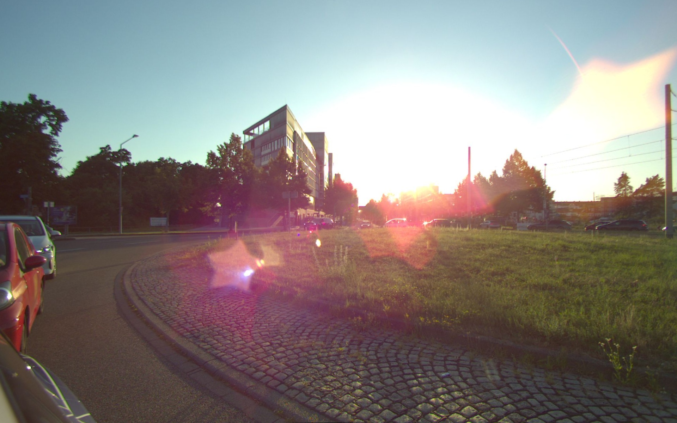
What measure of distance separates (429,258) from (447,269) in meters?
2.05

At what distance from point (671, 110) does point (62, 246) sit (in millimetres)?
35744

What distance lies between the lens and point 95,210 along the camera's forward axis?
51003 millimetres

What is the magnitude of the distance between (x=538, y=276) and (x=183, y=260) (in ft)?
32.3

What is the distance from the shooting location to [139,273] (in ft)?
29.3

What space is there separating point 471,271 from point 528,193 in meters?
66.1

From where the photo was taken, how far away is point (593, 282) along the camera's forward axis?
6001mm

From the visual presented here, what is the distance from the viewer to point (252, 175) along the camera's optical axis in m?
47.3

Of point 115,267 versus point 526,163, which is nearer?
point 115,267

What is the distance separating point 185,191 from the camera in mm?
43034

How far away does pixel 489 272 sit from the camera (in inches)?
283

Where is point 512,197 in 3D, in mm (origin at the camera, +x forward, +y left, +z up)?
(67794, -34486, 2315)

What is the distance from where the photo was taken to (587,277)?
6.46 metres

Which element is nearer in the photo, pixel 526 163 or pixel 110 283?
pixel 110 283

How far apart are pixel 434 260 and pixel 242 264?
4910mm

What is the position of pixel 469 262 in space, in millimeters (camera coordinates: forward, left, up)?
(8491, -3281, -1219)

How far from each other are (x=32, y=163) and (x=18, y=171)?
3811mm

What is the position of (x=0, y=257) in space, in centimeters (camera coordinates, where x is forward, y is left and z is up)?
(438, 414, -57)

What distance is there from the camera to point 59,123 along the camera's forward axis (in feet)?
137

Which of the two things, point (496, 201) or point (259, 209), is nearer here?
point (259, 209)

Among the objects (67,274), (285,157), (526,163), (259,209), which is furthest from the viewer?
(526,163)

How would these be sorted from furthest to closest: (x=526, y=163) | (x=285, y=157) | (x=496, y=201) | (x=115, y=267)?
1. (x=496, y=201)
2. (x=526, y=163)
3. (x=285, y=157)
4. (x=115, y=267)

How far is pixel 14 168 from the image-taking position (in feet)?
133
